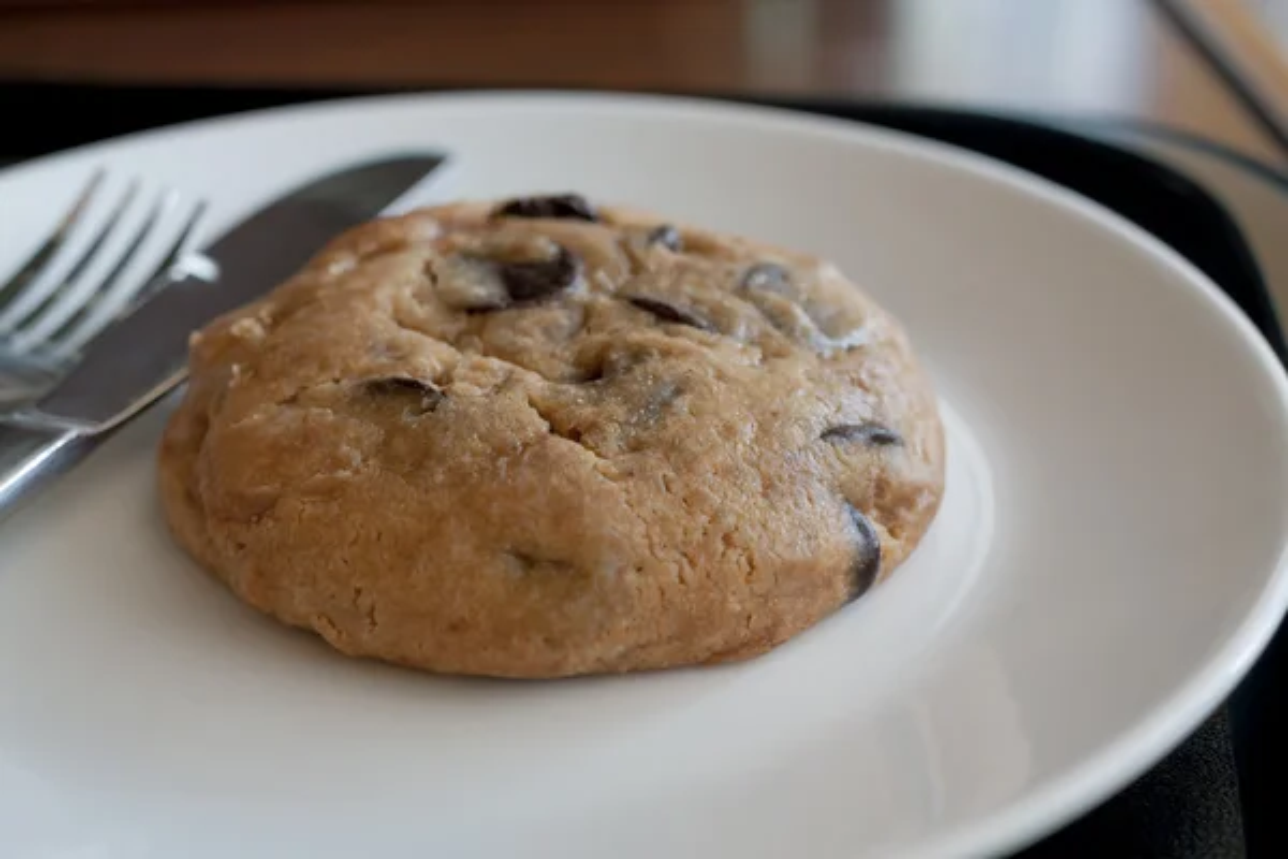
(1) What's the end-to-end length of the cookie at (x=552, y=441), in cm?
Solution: 8.8 cm
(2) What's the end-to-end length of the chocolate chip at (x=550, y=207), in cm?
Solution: 1.3 cm
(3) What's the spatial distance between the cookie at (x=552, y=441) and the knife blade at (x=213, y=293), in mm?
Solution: 72 mm
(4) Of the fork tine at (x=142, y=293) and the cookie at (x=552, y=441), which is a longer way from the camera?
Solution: The fork tine
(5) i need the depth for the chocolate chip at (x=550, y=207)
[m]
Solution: 0.277 m
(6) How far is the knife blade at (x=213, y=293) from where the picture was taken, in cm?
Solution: 28.4 cm
